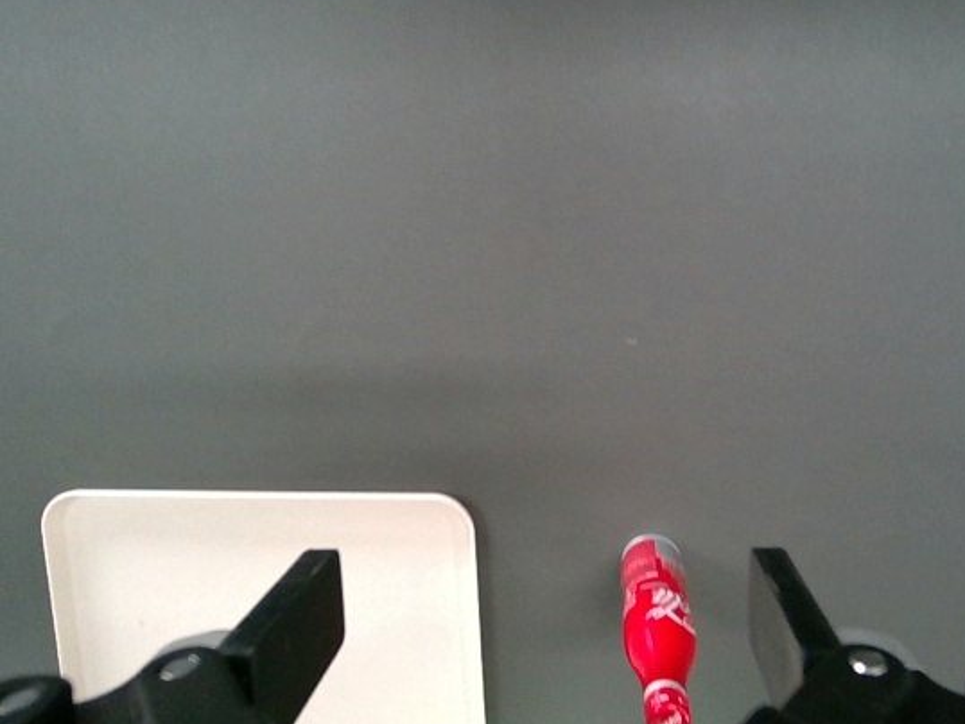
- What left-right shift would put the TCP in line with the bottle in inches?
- Right by 2.4 inches.
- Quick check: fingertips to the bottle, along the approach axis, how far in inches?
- About 11.6 inches.
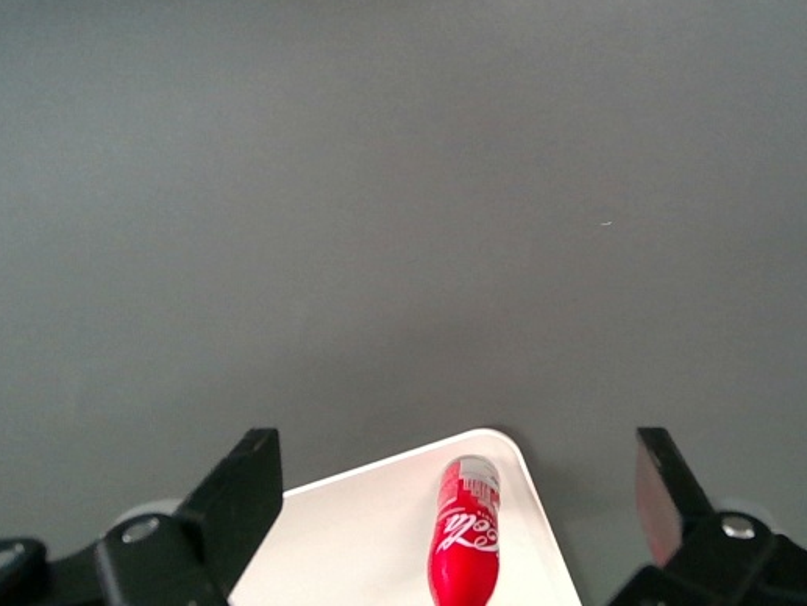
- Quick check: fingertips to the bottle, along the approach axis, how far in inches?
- About 9.1 inches.
